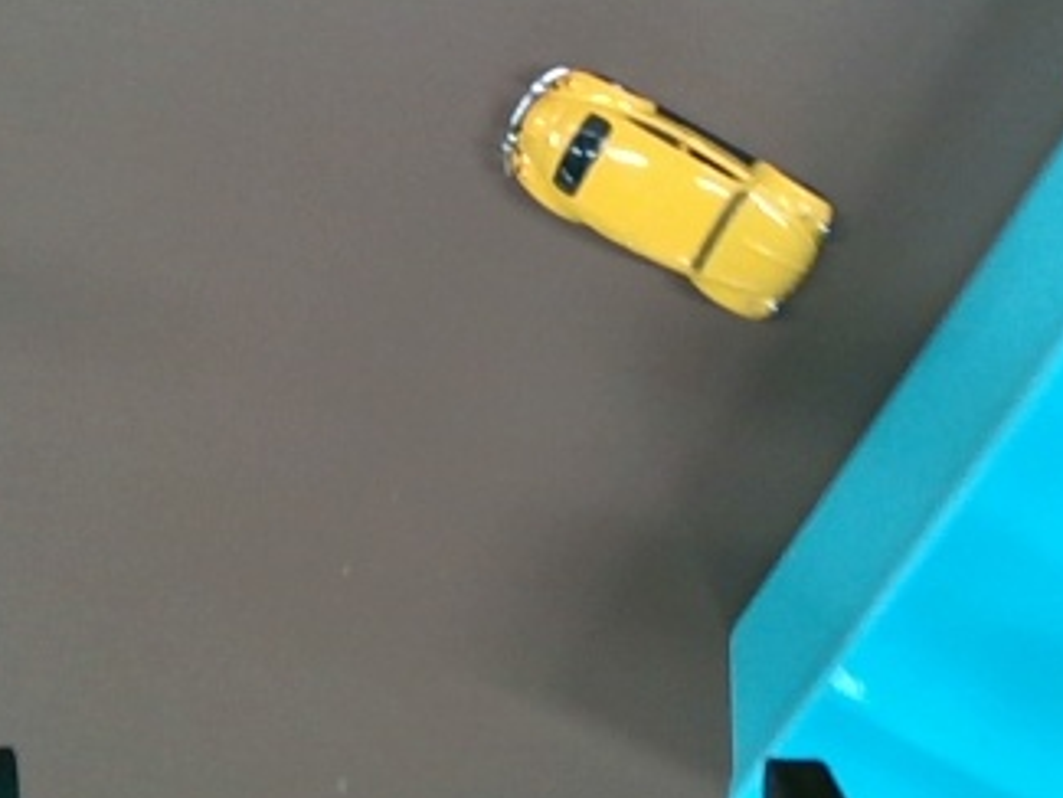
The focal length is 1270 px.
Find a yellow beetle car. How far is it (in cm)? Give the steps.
Pixel: (603, 158)
Opposite edges: (515, 108), (807, 270)
Size in pixels = √((807 - 515)² + (270 - 108)²) = 334 px
Actual size ≈ 10.7 cm
Distance from the camera = focal length · actual size / size in pixels = 1270 · 10.7 / 334 = 40.7 cm
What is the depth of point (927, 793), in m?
0.460
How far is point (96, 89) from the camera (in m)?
0.426
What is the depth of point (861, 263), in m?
0.428
